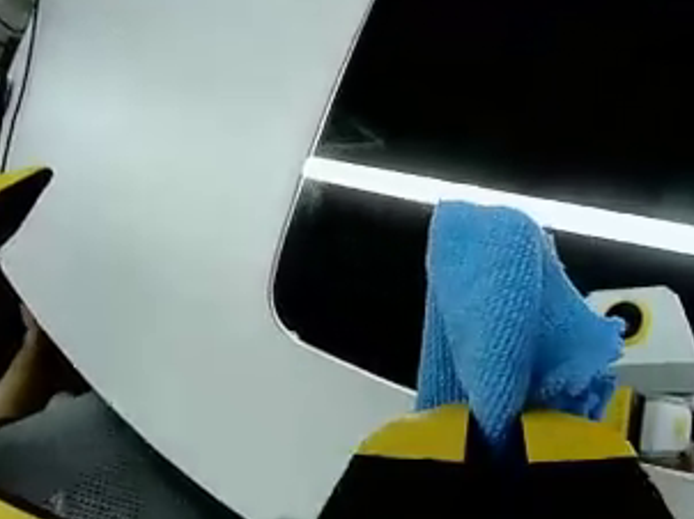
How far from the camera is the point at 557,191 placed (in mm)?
130

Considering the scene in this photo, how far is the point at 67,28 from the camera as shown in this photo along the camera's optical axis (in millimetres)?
379

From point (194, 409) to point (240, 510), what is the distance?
1.87 inches

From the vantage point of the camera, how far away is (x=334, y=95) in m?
0.18

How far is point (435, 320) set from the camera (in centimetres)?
12.1

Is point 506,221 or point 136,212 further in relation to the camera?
point 136,212

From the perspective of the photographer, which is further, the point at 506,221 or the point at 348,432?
the point at 348,432

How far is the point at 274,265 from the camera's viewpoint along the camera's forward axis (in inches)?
7.15

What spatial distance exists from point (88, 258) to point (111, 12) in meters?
0.20

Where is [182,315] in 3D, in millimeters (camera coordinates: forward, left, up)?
(212, 76, -27)

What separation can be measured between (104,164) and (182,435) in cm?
16.7

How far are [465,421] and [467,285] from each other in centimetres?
3.3

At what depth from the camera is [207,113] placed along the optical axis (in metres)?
0.22

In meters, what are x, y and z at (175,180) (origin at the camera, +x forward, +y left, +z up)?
(0.229, 0.087, 0.036)

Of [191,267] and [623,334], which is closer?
[623,334]

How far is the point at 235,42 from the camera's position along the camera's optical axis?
225 millimetres

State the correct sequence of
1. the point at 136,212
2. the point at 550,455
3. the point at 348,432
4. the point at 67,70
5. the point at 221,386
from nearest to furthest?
1. the point at 550,455
2. the point at 348,432
3. the point at 221,386
4. the point at 136,212
5. the point at 67,70

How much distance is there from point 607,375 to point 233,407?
5.64 inches

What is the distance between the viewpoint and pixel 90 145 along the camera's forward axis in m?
0.29

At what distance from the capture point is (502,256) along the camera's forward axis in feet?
0.36

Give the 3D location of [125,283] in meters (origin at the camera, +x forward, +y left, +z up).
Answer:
(0.240, 0.120, -0.016)

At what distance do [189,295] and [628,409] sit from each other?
6.99 inches

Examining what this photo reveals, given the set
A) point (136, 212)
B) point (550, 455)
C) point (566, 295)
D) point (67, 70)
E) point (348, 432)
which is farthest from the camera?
point (67, 70)
